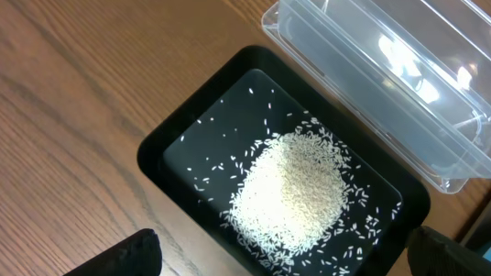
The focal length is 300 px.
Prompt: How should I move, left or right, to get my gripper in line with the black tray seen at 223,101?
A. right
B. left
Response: B. left

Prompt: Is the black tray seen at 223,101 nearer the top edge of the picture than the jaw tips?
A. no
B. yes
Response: B. yes

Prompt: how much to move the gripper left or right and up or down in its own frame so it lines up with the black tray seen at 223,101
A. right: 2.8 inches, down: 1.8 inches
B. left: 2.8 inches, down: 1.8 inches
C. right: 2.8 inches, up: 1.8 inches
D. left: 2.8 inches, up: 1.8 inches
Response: B. left: 2.8 inches, down: 1.8 inches

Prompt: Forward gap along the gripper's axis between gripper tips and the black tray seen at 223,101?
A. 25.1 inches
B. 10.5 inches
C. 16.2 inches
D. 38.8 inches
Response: B. 10.5 inches

